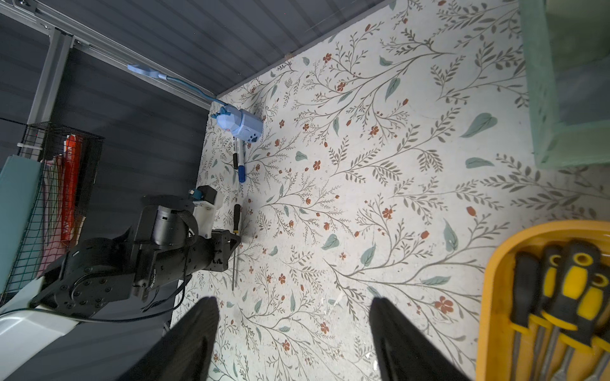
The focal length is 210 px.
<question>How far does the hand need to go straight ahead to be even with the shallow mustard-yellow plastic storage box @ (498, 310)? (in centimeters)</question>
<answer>6.0 cm</answer>
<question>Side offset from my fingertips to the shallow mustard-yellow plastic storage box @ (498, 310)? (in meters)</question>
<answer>0.176 m right</answer>
